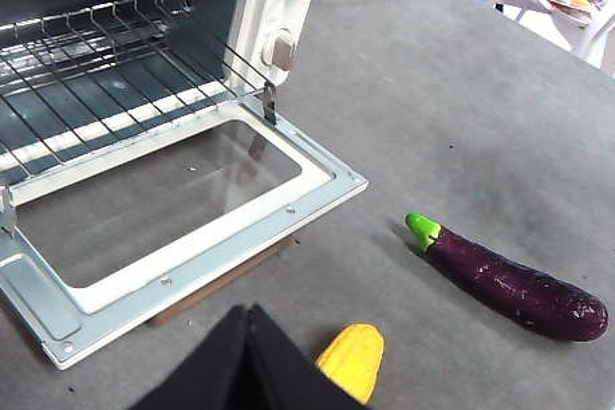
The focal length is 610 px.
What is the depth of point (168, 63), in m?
0.62
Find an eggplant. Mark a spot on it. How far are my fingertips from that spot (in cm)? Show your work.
Where the fingertips would meet: at (250, 349), depth ≈ 12.3 cm
Eggplant: at (544, 303), depth ≈ 47.5 cm
Forward = object depth - fingertip depth = 47.5 - 12.3 = 35.2 cm
Right of the fingertips ≈ 23.1 cm
Down from the fingertips ≈ 4.8 cm
Total distance = √(forward² + right² + down²) = √(35.2² + 23.1² + 4.8²) = 42.4 cm
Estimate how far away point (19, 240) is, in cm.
40.0
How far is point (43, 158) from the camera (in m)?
0.46
